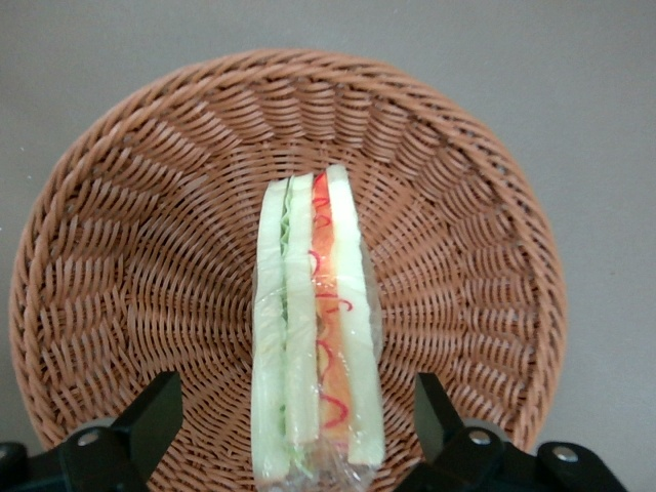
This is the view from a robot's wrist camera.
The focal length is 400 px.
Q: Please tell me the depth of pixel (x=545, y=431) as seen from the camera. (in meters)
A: Maybe 0.284 m.
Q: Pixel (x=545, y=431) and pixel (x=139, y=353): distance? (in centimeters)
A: I'd say 28.6 cm.
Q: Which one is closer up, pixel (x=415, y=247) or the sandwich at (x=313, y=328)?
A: The sandwich at (x=313, y=328), it seems.
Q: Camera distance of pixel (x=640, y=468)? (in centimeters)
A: Roughly 29.0 cm.
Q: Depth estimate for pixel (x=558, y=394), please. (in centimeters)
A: That's 28.1 cm.
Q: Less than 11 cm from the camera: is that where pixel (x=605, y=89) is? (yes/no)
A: No
